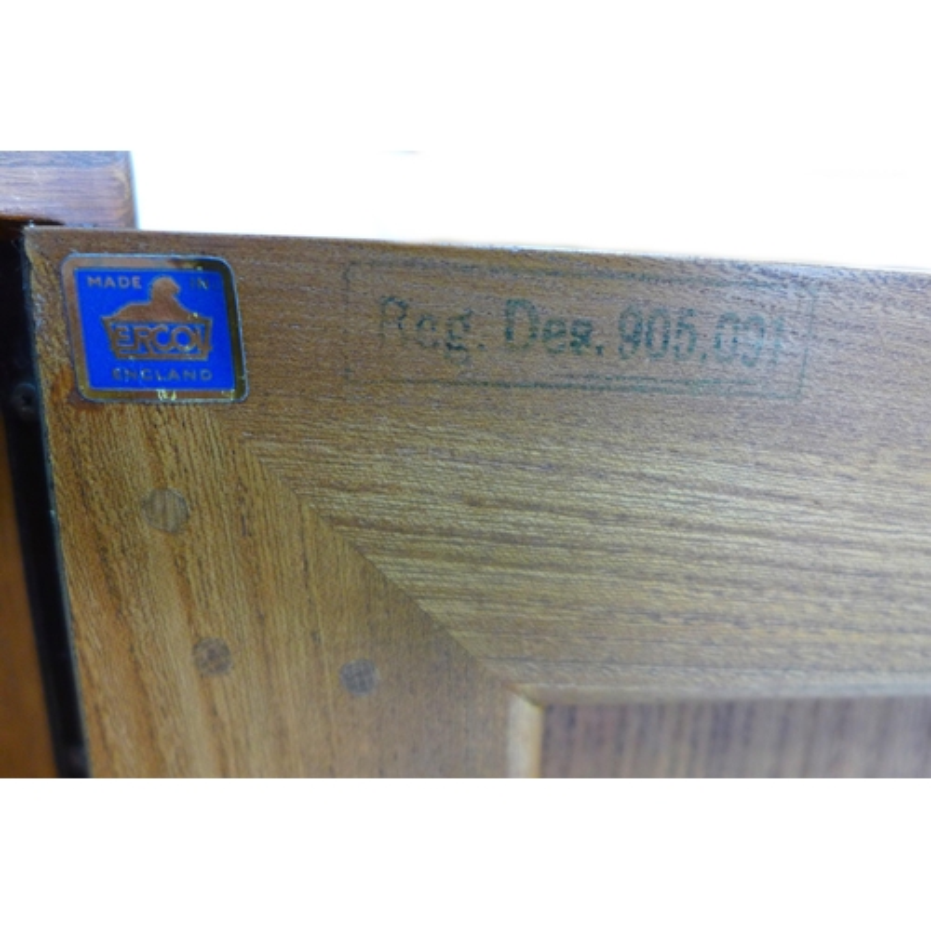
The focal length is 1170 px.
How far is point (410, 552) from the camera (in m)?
0.174
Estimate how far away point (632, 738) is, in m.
0.224
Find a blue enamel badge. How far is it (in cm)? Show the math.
Location: (155, 328)
Edge pixels: (66, 295), (244, 360)
Size in pixels = √((244 − 66)² + (360 − 295)²) = 189 px
Physical size ≈ 2.6 cm
Depth = focal length × physical size / size in pixels = 1170 × 2.6 / 189 = 16.1 cm
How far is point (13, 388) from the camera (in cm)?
17.2
